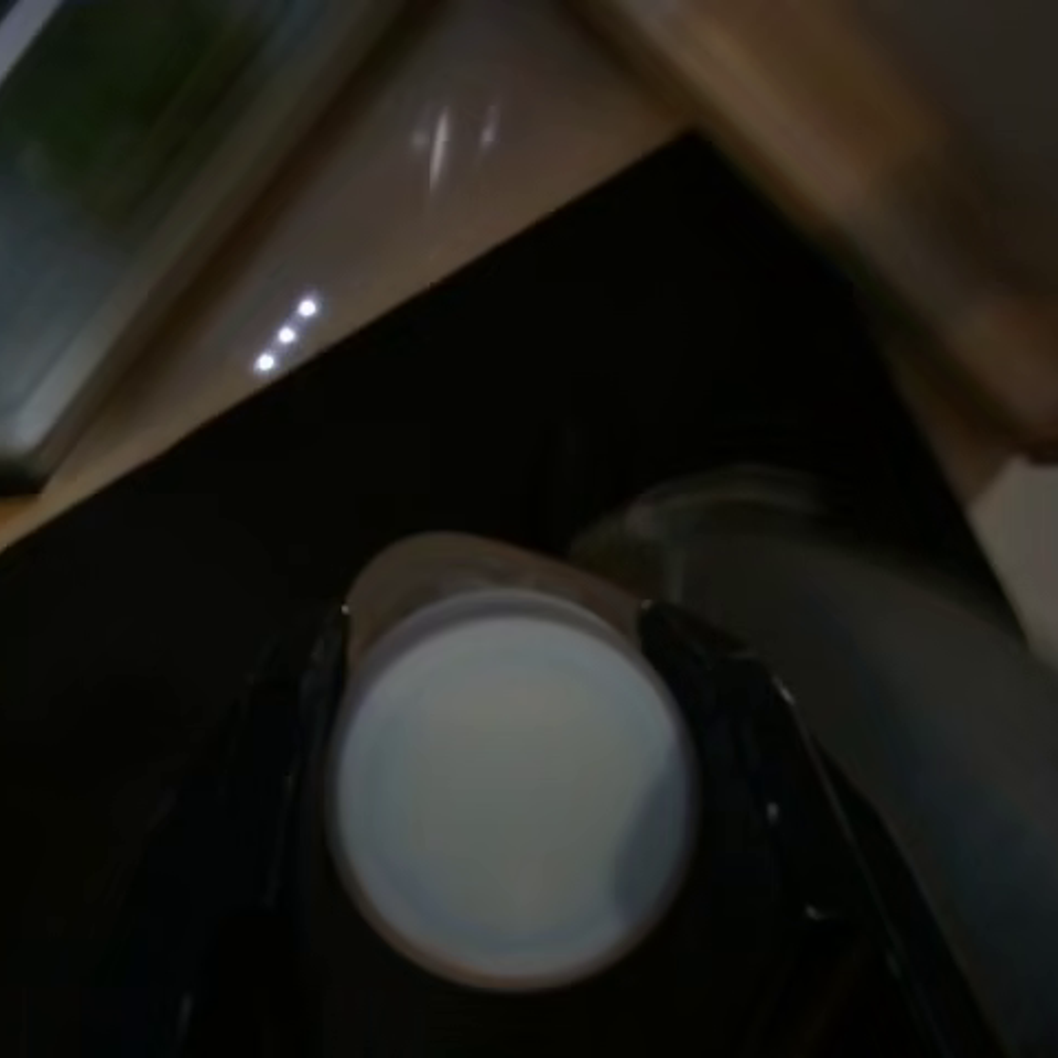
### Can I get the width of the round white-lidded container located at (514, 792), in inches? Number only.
1.4

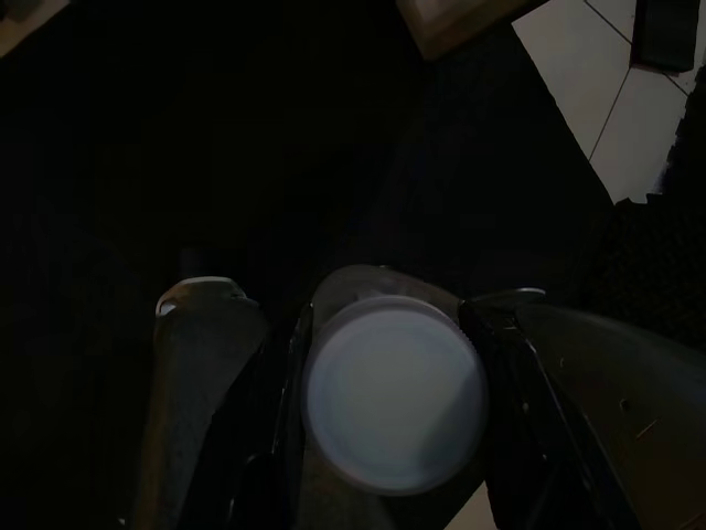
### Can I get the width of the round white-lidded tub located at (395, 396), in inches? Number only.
1.4

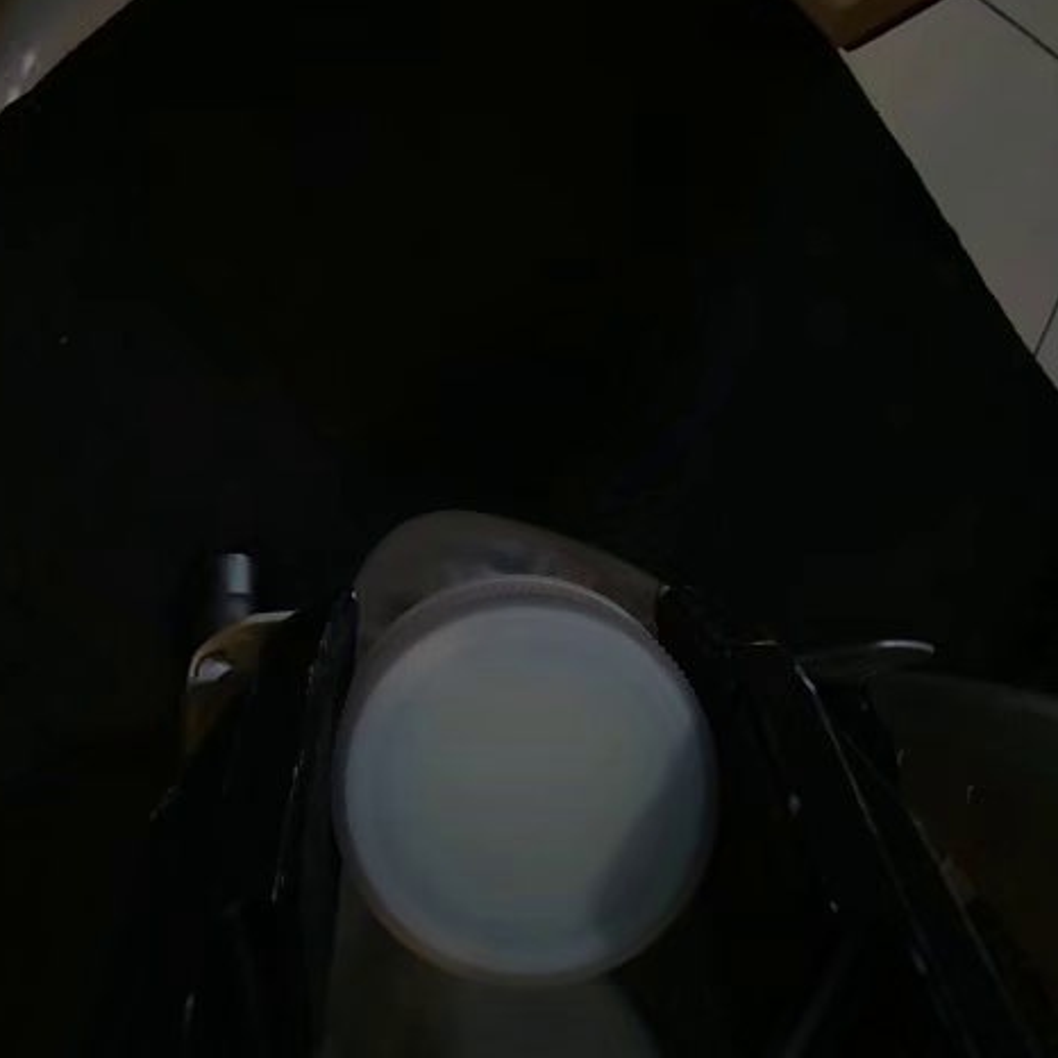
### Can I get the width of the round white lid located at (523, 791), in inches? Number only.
1.3

